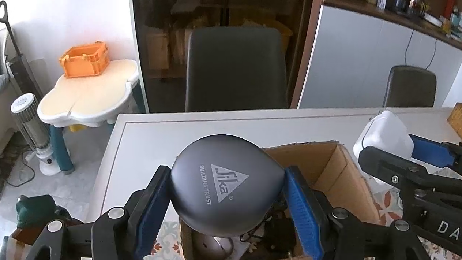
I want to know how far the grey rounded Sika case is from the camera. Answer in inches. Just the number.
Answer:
4.0
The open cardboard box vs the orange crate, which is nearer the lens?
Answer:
open cardboard box
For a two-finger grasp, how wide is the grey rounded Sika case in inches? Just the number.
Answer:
2.1
